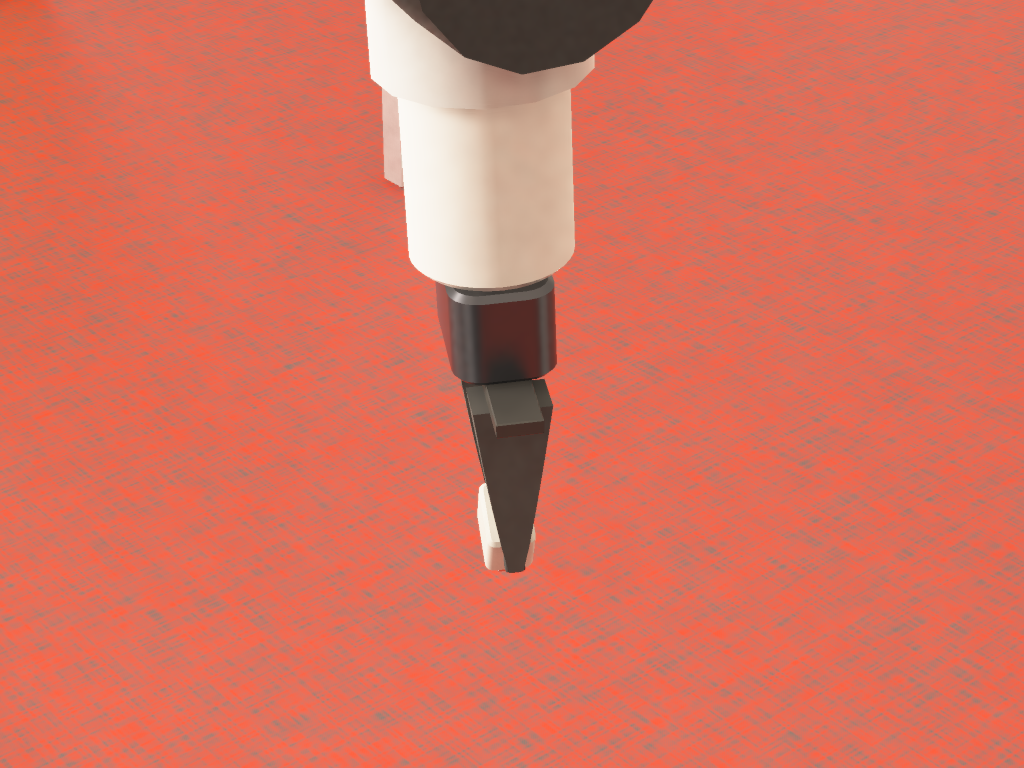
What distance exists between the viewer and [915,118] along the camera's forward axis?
11.497ft

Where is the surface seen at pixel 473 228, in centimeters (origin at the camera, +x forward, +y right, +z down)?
(76.9, -1.4, -5.5)

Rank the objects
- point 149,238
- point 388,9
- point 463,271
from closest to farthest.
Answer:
1. point 388,9
2. point 463,271
3. point 149,238

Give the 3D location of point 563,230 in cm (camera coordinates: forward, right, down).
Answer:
(78.6, 1.9, -5.6)

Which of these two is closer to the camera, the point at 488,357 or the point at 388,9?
the point at 388,9

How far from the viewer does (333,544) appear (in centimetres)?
245.2

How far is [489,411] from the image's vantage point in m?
0.795

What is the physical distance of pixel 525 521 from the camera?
0.835 metres

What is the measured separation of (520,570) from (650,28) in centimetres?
308.8

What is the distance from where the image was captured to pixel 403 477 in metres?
2.573

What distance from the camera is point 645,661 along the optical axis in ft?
7.440

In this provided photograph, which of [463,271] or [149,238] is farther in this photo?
[149,238]

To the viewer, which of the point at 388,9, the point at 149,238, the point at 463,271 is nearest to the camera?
the point at 388,9

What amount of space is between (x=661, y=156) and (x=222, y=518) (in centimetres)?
116.2

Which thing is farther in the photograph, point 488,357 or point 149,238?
point 149,238

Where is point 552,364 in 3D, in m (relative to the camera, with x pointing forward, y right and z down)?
(0.804, 0.015, -0.007)

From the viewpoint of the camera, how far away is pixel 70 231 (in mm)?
3139

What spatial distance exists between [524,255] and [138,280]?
7.524 ft

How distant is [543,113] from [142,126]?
9.177ft

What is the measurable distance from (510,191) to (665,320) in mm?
2160

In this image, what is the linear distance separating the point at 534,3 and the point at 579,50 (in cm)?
2.6

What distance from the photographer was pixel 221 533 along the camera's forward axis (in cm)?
247.0

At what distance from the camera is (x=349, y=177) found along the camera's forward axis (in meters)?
3.302
